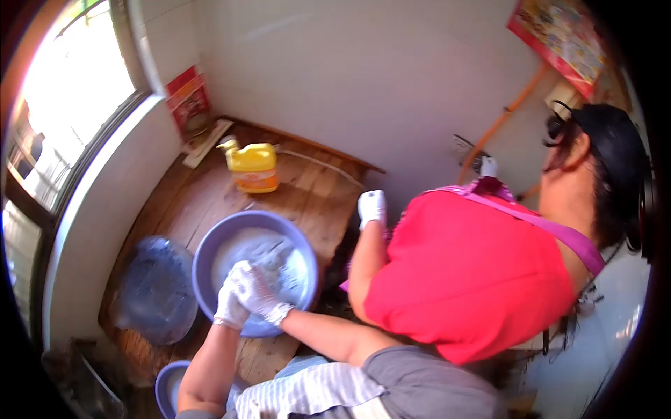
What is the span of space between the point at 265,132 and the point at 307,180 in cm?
33.4

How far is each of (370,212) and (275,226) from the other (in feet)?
0.961

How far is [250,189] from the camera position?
0.734 m

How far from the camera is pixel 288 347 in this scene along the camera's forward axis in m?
0.555

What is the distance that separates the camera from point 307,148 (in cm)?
89.7

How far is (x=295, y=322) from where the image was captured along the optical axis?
0.388 m

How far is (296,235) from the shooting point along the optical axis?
0.603 meters

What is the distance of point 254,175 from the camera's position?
2.152ft

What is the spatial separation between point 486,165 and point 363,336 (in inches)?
25.63

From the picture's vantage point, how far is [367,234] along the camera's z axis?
45.8 cm

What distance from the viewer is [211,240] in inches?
21.44

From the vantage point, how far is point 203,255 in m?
0.523

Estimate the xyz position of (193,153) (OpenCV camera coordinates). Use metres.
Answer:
(-0.627, -0.262, 0.819)

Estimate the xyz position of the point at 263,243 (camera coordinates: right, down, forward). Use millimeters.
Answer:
(-203, 100, 629)

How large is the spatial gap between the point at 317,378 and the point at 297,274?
411mm

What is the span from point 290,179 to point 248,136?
322 mm

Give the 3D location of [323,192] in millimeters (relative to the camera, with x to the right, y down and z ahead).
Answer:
(-24, -68, 800)
